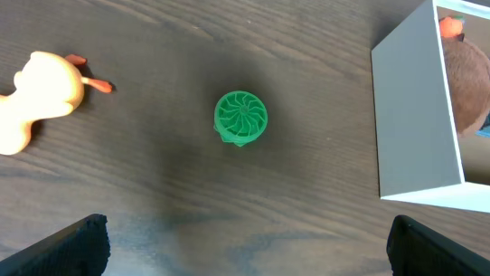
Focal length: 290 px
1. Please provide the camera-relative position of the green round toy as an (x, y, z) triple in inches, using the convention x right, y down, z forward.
(-0.1, -0.3, 11.0)
